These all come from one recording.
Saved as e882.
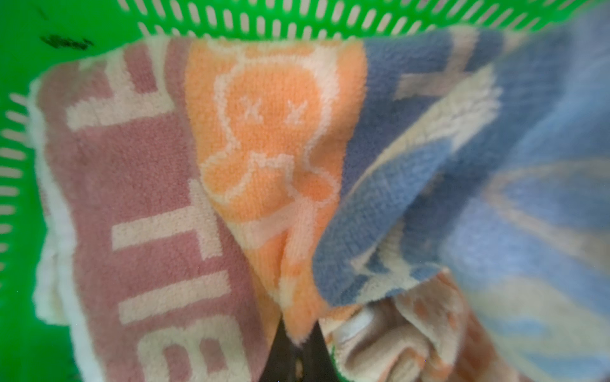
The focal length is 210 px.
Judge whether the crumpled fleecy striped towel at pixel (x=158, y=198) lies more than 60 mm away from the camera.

Yes.

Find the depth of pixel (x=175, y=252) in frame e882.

87 mm.

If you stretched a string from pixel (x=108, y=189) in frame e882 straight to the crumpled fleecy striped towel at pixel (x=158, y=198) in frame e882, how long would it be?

18 mm.

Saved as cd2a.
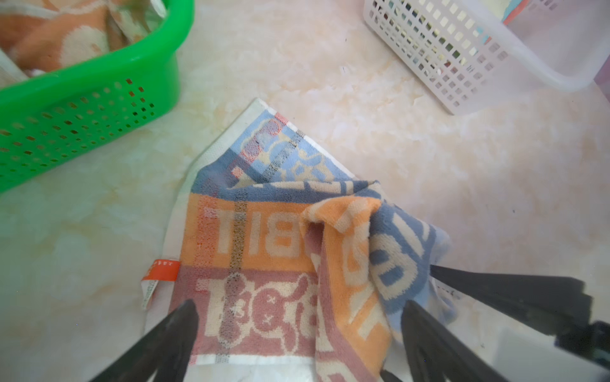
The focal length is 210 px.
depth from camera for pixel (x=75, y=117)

148 mm.

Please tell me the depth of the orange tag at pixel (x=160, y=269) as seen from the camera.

176 mm.

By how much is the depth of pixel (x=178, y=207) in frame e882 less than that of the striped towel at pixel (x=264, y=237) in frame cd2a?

114 mm.

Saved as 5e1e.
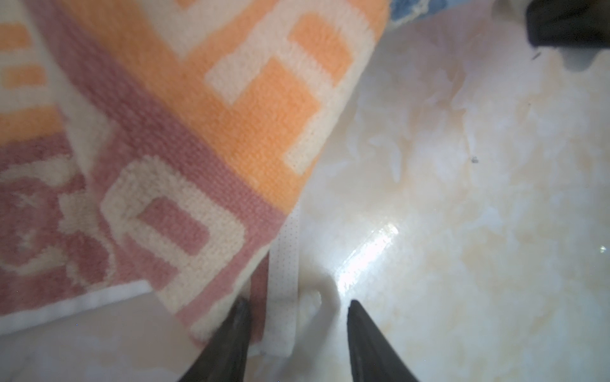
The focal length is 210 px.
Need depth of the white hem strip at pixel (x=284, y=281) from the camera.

95 mm.

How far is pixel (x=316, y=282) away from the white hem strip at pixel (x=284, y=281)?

15 mm.

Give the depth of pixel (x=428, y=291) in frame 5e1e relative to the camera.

106 mm.

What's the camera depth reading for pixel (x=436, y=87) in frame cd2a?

276 mm.

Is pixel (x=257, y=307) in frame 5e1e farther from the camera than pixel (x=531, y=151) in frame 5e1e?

No.

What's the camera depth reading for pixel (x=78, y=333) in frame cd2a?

162 mm.

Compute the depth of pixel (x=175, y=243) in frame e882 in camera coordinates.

86 mm.

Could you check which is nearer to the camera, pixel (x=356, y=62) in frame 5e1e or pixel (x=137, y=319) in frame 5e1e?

Pixel (x=356, y=62) in frame 5e1e.

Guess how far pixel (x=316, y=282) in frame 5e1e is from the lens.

97 mm.

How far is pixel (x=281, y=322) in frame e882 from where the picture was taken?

81 mm.

